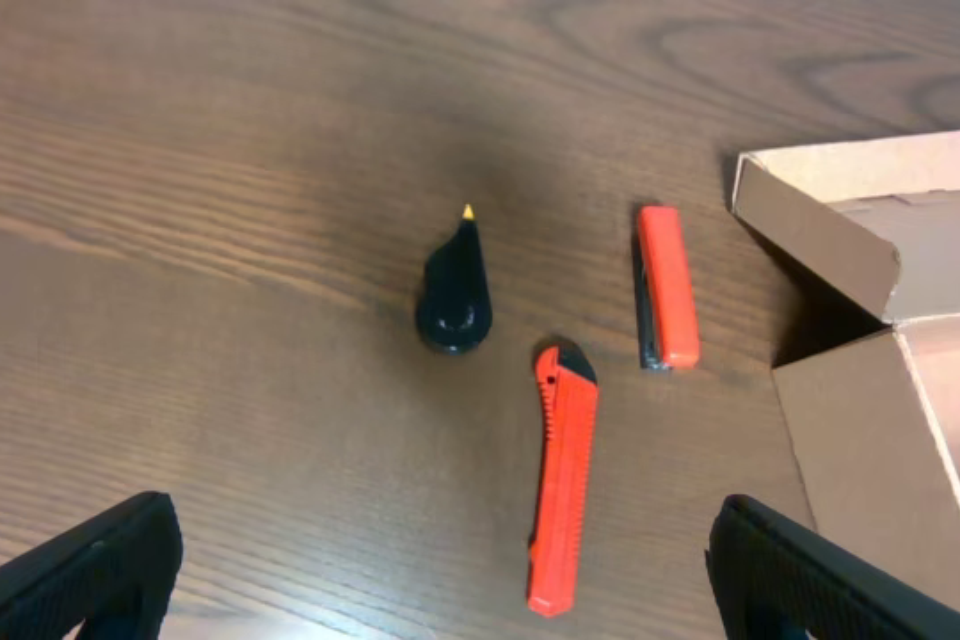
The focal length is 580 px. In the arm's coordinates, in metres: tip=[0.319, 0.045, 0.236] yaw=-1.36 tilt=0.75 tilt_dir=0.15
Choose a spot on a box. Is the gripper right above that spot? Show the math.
Box: pixel (880, 210)
Where the gripper would land: (409, 505)
Error right in the picture ≈ 0.306 m
Error up in the picture ≈ 0.189 m
Picture right, in the arm's axes = (cos(yaw), sin(yaw)) = (cos(-1.36), sin(-1.36)) = (0.209, -0.978)
Picture up, in the arm's axes = (-sin(yaw), cos(yaw)) = (0.978, 0.209)
Move = error right * picture right + error up * picture up = 0.306 * (0.209, -0.978) + 0.189 * (0.978, 0.209) = (0.249, -0.260) m
Goal = tip + move = (0.319, 0.045) + (0.249, -0.260) = (0.568, -0.215) m
Distance to move = sqrt(0.249^2 + (-0.260)^2) = 0.360 m
Lined up (within 0.02 m)? 0.360 >= 0.02, so no
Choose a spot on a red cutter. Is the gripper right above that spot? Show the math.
Red cutter: pixel (564, 372)
Where the gripper would land: (409, 505)
Error right in the picture ≈ 0.090 m
Error up in the picture ≈ 0.076 m
Picture right, in the arm's axes = (cos(yaw), sin(yaw)) = (cos(-1.36), sin(-1.36)) = (0.209, -0.978)
Picture up, in the arm's axes = (-sin(yaw), cos(yaw)) = (0.978, 0.209)
Move = error right * picture right + error up * picture up = 0.090 * (0.209, -0.978) + 0.076 * (0.978, 0.209) = (0.093, -0.072) m
Goal = tip + move = (0.319, 0.045) + (0.093, -0.072) = (0.412, -0.027) m
Distance to move = sqrt(0.093^2 + (-0.072)^2) = 0.118 m
Lined up (within 0.02 m)? 0.118 >= 0.02, so no
